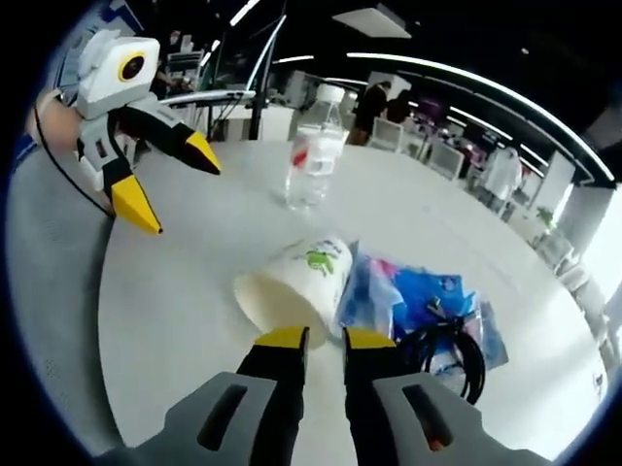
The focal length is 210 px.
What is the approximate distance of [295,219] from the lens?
27.5 centimetres

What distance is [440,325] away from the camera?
0.468 feet

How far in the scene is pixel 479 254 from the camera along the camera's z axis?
1.114 ft

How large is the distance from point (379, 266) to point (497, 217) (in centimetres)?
85.0

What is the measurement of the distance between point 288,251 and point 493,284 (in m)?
0.363

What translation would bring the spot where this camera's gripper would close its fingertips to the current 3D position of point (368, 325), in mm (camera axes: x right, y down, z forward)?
(27, 18, 28)

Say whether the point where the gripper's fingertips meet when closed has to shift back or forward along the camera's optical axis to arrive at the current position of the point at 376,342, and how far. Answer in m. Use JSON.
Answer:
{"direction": "back", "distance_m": 0.039}

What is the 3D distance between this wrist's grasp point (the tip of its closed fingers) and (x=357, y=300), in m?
0.049

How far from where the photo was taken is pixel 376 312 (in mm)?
151

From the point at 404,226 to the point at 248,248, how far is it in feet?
0.843

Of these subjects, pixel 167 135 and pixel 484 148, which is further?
pixel 484 148

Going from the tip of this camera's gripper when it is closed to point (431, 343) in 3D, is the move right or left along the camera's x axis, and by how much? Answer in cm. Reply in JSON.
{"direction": "right", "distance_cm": 7.8}

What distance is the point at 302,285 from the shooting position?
4.40 inches

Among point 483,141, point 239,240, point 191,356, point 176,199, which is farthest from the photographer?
point 483,141

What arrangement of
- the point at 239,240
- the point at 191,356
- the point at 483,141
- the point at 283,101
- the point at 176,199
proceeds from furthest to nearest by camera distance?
the point at 283,101, the point at 483,141, the point at 176,199, the point at 239,240, the point at 191,356

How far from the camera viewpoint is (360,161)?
60.0 centimetres

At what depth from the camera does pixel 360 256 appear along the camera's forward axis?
0.651 feet

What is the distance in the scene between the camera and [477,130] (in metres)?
2.163

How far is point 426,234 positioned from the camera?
0.338 metres

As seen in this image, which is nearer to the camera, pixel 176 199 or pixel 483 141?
pixel 176 199

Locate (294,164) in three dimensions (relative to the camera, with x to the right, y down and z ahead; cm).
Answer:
(-3.5, -9.3, 25.1)

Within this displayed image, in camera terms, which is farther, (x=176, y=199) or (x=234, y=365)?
(x=176, y=199)

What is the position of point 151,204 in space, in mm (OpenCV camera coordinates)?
(-253, -48, 223)

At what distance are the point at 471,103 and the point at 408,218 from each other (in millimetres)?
5216

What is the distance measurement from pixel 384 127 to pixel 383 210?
2.568 meters

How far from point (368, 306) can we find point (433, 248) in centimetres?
20.7

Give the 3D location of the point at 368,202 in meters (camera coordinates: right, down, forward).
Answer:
(0.086, -0.065, 0.375)
